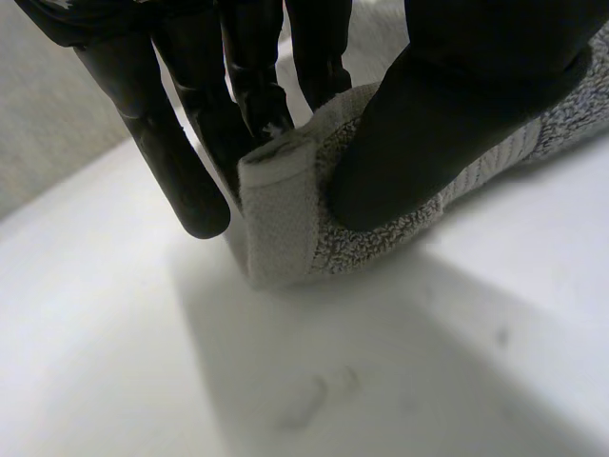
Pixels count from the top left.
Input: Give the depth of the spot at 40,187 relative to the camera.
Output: 54.5 cm
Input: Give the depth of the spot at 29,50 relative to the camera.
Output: 48.6 cm
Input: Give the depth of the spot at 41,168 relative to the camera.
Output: 53.8 cm
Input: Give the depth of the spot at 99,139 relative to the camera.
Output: 55.8 cm
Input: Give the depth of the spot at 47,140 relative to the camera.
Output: 52.9 cm
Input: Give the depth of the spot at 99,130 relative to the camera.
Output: 55.4 cm
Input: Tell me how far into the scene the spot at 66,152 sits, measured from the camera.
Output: 54.5 cm
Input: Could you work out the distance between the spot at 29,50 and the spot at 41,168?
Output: 15.5 cm
